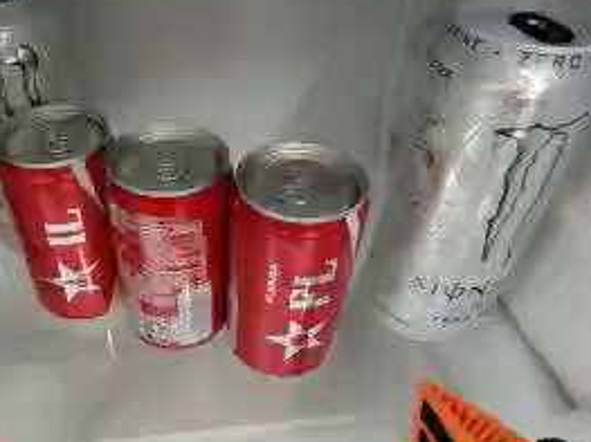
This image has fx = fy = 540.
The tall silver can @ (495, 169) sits 229 mm from the camera.
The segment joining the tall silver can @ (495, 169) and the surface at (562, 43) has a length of 47 mm.
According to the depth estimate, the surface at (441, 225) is 252 mm from the camera.
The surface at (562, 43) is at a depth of 210 mm.
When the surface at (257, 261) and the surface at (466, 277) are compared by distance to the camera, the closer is the surface at (257, 261).
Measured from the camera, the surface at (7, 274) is 334 mm away.
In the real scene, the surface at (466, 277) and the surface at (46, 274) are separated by 202 mm, point to point.
